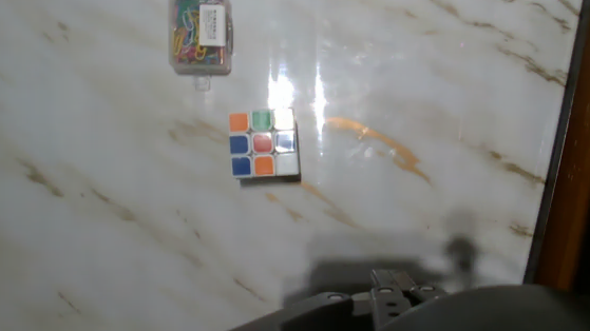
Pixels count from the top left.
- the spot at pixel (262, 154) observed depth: 0.387 metres
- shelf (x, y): not visible
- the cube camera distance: 0.385 metres
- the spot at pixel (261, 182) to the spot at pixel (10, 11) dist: 0.284 metres
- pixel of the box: (201, 33)
